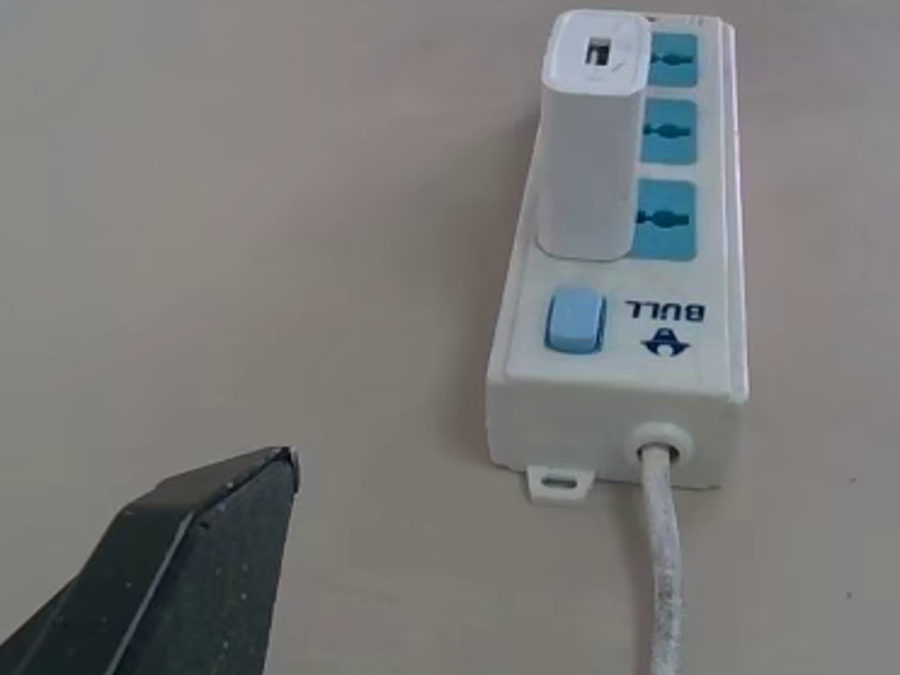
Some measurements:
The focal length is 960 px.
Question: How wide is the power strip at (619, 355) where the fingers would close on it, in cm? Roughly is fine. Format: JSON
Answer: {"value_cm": 6}

